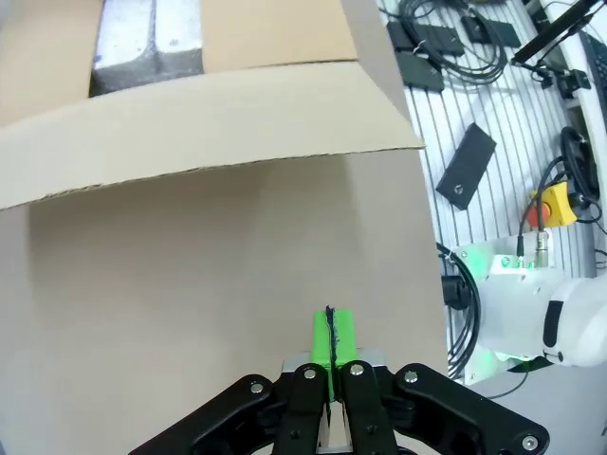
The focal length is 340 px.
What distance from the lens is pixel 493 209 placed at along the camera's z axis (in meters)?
0.53

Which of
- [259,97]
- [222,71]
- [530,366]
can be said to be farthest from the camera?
[530,366]

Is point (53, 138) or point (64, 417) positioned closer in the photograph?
point (53, 138)

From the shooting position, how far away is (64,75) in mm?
218

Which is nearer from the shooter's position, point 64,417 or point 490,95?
point 64,417

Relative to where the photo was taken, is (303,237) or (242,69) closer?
(242,69)

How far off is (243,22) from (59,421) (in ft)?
1.51

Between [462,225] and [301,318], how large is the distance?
33.8 cm

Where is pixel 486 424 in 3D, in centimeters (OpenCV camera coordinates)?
(5.0, 5.2, 7.4)

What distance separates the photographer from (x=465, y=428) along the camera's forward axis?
3.09 inches

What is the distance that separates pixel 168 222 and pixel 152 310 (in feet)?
0.29

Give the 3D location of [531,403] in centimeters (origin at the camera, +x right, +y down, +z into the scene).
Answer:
(49.6, 37.0, 56.0)

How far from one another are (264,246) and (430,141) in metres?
0.36

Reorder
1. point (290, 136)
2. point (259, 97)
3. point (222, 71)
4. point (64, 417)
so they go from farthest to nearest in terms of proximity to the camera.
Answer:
point (64, 417)
point (222, 71)
point (259, 97)
point (290, 136)

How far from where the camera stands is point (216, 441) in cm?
8.4

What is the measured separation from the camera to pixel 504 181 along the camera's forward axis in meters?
0.54

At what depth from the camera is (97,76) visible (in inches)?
10.30

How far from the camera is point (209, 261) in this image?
325 mm

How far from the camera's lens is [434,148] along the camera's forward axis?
0.53 m

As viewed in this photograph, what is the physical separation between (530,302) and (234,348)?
37.8cm

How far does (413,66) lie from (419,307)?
0.41 meters

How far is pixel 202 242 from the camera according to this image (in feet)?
1.07

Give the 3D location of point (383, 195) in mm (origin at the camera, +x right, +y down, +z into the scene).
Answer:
(85, -38, 353)
